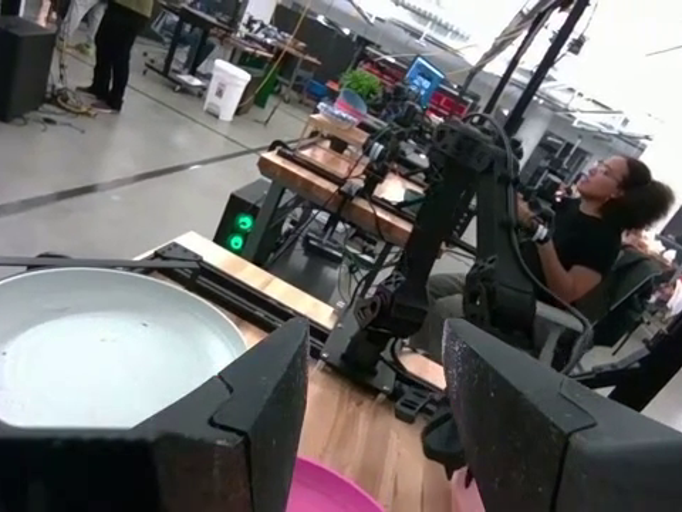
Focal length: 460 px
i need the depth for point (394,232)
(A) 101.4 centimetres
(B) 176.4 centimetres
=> (B)
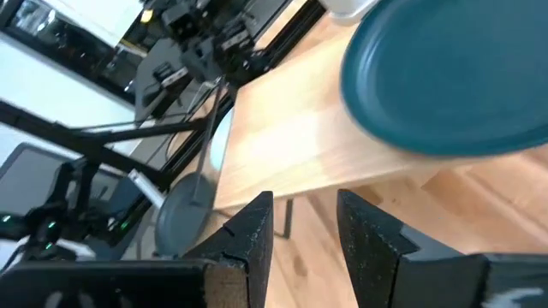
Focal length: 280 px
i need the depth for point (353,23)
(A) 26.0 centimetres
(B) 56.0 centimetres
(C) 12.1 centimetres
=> (B)
